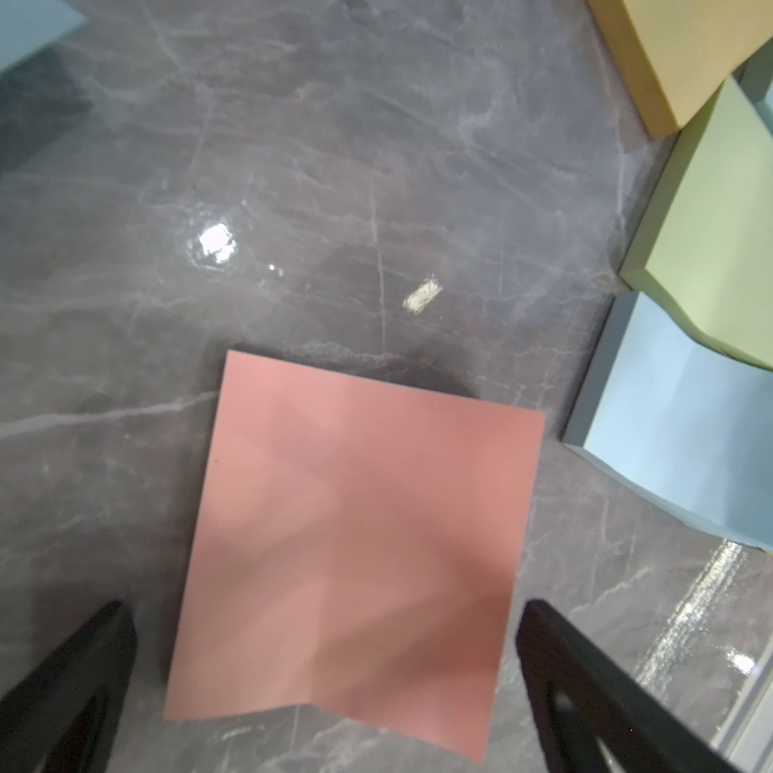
> Measured only along the gripper's pointing direction, how far away from the fingertips is the pink page at <365, 500>?
Approx. 1.4 cm
> Up or down in my own frame, to aim at the green page at <756, 229>?
Up
> Does the end effector need a leftward or rightward shift to align with the green page at <756, 229>?
Right
> Based on the hand-eye camera, up or down to aim at the pink page at <365, 500>?
Up
> fingertips to the green page at <756, 229>, forward component along the gripper's pointing direction only?
Approx. 9.7 cm
> How far laterally do the gripper fingers have to travel to be aligned with the pink page at <365, 500>?
Right: 0.8 cm
